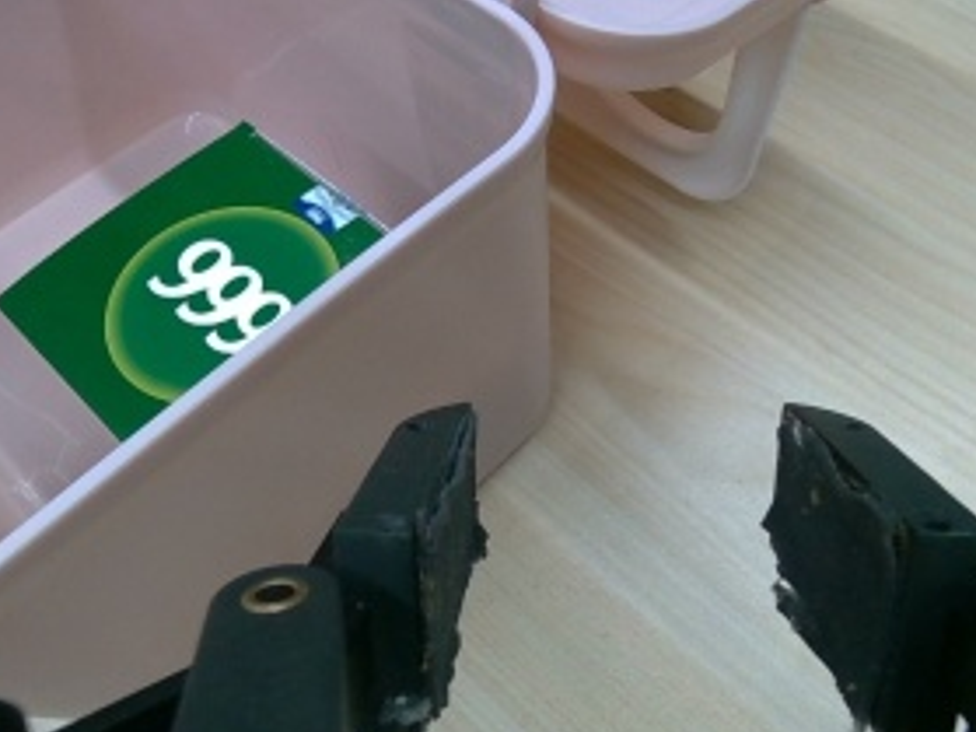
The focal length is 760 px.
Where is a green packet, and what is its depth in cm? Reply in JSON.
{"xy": [183, 271], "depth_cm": 17.7}
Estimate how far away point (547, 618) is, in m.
0.218
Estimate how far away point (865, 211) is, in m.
0.278
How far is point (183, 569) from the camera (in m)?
0.132
